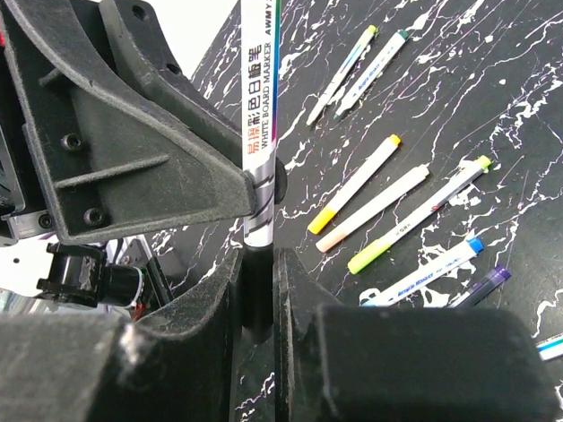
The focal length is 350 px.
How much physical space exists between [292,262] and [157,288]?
0.449 metres

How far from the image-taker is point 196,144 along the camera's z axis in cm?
11.2

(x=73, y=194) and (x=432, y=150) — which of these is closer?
(x=73, y=194)

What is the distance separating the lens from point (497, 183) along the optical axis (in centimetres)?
26.4

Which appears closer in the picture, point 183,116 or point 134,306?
point 183,116

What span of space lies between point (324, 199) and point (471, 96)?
0.161 meters

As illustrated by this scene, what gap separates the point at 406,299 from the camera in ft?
0.917

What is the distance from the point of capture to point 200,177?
0.374 feet

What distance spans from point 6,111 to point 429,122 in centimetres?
30.4

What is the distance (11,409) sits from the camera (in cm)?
2.8

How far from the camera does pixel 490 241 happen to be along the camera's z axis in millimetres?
255

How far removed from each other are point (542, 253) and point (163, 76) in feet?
0.829

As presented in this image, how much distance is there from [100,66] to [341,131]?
29.1 centimetres

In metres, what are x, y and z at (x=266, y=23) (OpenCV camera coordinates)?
(-0.004, -0.050, 0.094)

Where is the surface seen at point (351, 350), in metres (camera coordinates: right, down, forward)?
(0.006, 0.013, 0.032)

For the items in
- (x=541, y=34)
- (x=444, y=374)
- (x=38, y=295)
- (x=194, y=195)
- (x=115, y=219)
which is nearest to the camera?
(x=444, y=374)

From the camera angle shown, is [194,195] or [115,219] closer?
[194,195]

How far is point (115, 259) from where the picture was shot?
638 mm

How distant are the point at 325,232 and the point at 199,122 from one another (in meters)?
0.242

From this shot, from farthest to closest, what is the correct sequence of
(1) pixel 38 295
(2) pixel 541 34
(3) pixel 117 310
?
1. (3) pixel 117 310
2. (1) pixel 38 295
3. (2) pixel 541 34

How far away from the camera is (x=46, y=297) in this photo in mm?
430

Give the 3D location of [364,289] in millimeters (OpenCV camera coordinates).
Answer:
(72, 69, 308)

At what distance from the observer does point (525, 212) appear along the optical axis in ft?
0.806
